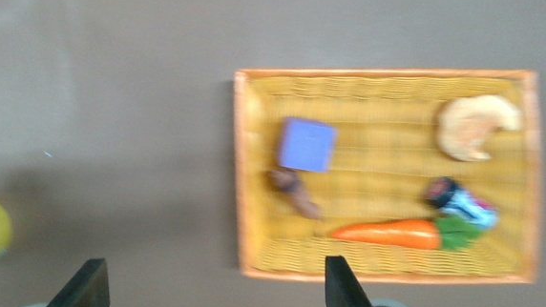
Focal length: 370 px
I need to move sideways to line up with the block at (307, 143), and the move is 10.0 cm to the right.
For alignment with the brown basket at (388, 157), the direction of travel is right.
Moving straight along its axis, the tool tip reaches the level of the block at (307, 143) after 32.8 cm.
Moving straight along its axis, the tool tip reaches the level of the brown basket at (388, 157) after 38.1 cm.
